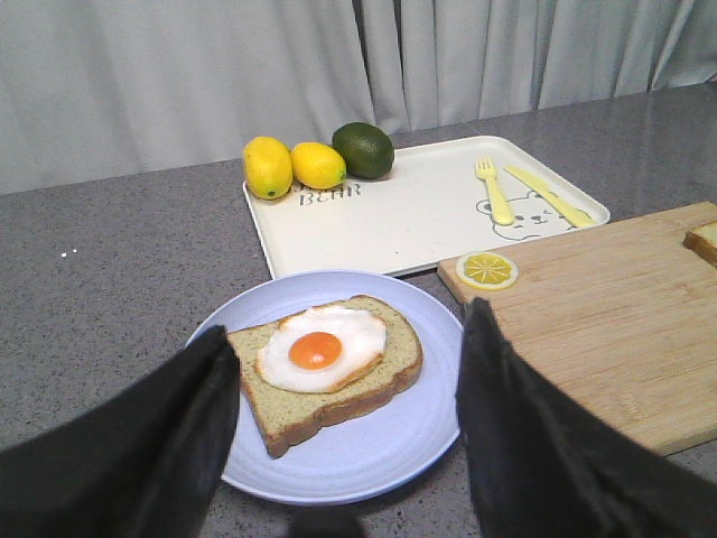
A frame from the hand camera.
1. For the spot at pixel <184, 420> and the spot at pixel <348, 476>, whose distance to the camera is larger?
the spot at pixel <348, 476>
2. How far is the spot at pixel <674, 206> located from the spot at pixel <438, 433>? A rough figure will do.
~44cm
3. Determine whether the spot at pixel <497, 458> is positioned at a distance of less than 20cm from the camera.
yes
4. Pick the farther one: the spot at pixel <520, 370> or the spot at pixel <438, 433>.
the spot at pixel <438, 433>
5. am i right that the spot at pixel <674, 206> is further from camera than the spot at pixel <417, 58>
no
